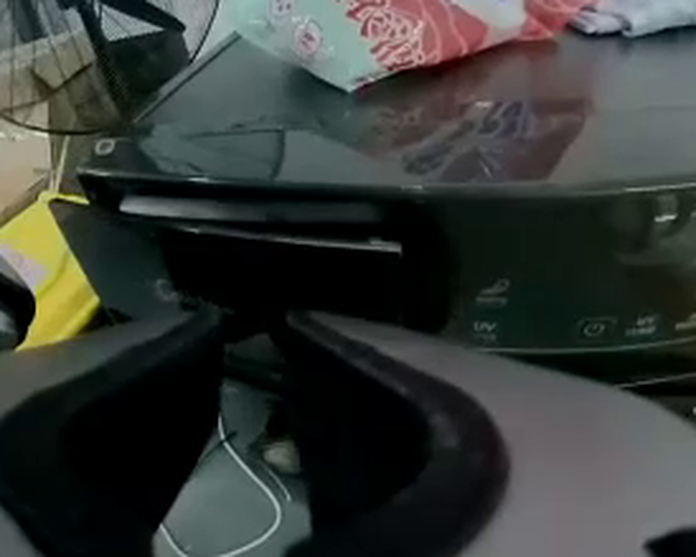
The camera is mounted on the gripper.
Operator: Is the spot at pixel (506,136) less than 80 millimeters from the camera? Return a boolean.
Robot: False
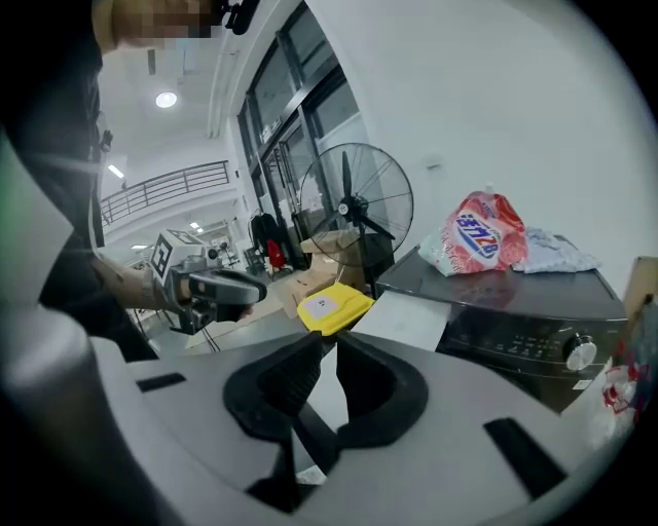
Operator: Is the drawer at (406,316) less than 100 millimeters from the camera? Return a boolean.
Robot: False
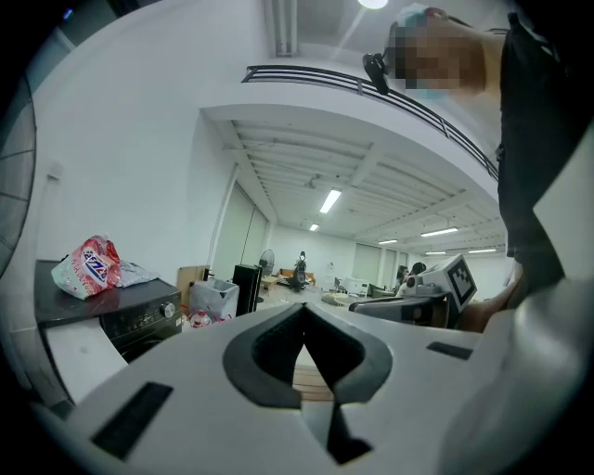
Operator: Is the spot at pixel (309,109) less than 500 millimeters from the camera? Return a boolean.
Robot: False
